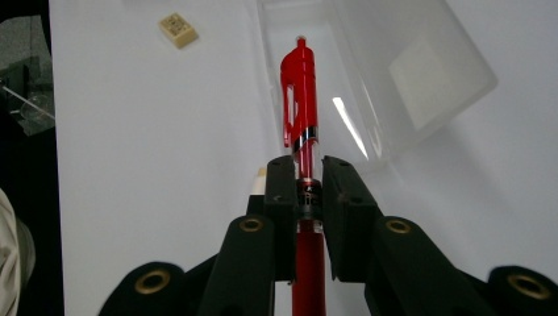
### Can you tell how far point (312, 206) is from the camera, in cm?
8.9 centimetres

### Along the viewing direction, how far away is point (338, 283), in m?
0.171 metres

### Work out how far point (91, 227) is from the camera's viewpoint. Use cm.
19.6 centimetres

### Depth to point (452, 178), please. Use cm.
19.9 centimetres

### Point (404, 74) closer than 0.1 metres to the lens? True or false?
false

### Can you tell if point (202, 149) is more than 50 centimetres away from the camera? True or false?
false

